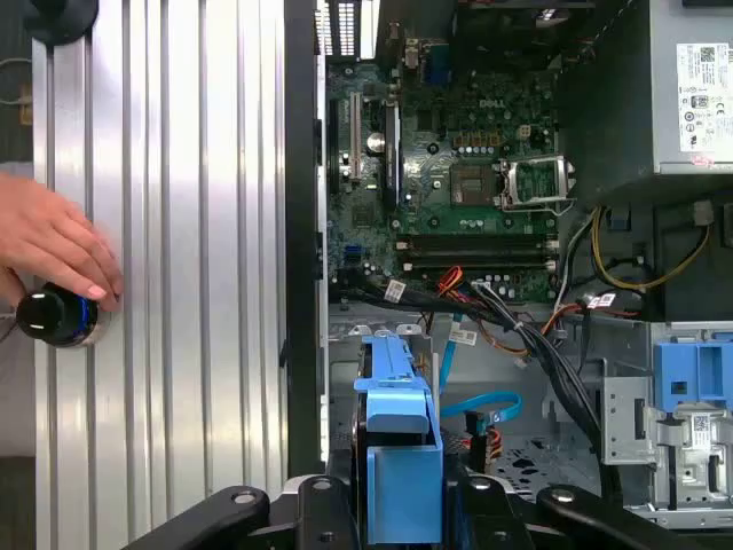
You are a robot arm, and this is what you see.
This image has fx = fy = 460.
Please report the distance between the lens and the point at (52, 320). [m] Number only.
0.417
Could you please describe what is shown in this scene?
An opened desktop computer case is seen from above, with its circuit board, cables and metal power supply exposed. A gripper at the bottom edge is at a blue plastic part inside the case. To the left, a person's hand rests by a dark rounded device on a ridged metal surface.
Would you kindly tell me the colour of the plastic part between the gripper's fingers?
Light blue
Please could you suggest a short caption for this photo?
Robot gripper working inside an open desktop computer
